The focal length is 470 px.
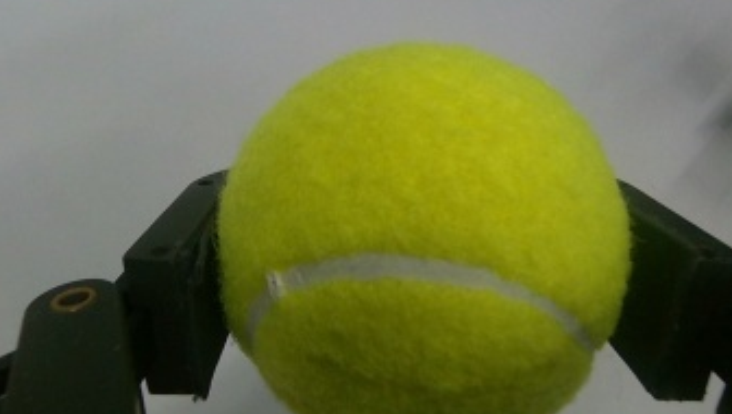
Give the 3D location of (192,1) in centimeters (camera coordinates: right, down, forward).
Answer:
(-8.5, -10.0, 22.5)

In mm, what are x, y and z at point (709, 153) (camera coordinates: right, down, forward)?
(208, -33, 289)

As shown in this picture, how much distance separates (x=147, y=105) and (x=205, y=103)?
0.081 feet

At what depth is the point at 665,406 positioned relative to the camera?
0.727ft

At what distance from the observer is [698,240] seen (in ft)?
0.241

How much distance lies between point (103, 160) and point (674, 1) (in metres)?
0.376

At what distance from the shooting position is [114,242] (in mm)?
179

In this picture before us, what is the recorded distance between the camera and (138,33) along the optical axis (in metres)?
0.212

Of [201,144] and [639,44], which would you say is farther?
[639,44]

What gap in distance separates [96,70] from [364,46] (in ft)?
0.415

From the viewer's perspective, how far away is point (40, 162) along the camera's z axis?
0.182 metres

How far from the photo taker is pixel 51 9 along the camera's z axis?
20.4cm

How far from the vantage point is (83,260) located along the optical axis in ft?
0.572

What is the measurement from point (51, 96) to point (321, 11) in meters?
0.132

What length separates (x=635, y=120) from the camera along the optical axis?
28.1 cm

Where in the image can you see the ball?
(421,249)

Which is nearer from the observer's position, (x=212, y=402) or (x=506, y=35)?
(x=212, y=402)

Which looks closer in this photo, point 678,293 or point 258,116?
point 678,293
